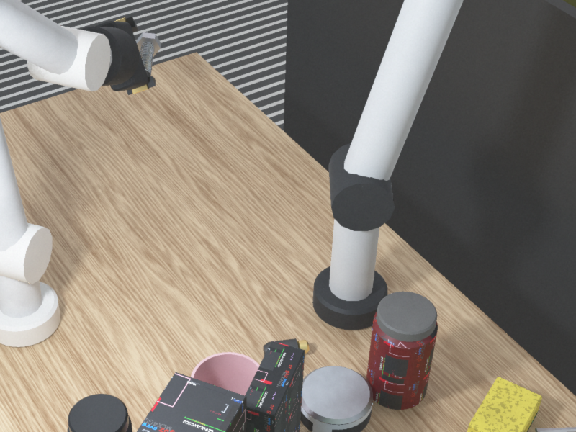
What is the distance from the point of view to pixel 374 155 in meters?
1.127

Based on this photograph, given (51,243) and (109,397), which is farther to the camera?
(51,243)

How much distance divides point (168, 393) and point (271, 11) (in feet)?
9.130

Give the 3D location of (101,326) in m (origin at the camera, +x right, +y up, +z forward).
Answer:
(-0.231, -0.137, 1.274)

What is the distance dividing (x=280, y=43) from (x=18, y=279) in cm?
234.3

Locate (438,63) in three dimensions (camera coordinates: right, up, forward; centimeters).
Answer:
(22.5, 22.8, 153.3)

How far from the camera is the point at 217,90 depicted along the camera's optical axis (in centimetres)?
168.2

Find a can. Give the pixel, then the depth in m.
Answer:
(335,400), 1.152 m

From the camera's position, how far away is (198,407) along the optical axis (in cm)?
92.0

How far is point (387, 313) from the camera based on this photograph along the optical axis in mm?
1124

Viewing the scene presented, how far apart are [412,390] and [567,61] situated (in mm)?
473

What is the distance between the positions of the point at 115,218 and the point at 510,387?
587mm

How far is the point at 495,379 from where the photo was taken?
46.89 inches

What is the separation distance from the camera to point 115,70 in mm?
1269

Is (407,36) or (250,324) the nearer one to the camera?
(407,36)

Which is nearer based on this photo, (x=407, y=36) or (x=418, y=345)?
(x=407, y=36)

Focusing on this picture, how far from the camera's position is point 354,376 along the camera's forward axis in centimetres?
117.9

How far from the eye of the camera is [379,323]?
1.125 m

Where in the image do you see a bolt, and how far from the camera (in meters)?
(148, 50), 1.461 meters
